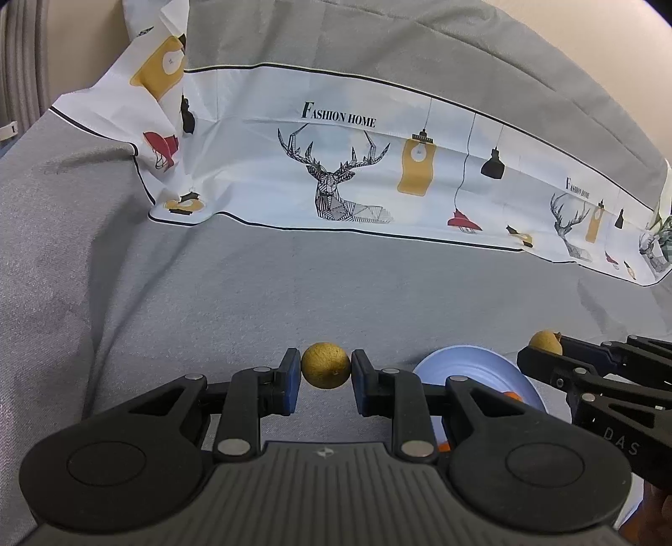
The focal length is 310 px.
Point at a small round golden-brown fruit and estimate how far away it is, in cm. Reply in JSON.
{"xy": [326, 367], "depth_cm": 14.2}
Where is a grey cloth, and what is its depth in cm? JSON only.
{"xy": [168, 294], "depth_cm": 30.3}
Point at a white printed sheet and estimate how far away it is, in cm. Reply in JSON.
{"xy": [357, 176], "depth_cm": 51.1}
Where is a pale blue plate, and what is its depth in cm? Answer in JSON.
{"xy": [474, 365], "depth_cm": 31.9}
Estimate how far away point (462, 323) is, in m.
0.376
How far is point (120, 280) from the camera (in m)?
0.296
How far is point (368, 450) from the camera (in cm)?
6.0
